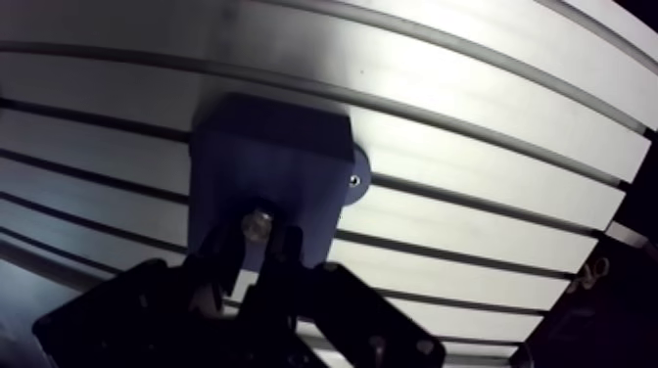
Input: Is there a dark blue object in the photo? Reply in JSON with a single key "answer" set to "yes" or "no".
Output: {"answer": "yes"}
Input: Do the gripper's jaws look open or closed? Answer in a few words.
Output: Slightly open
Input: How far does the camera sit from point (497, 317) in millimeters?
Output: 317 millimetres.
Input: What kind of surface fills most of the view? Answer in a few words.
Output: A silvery metal surface with parallel slots
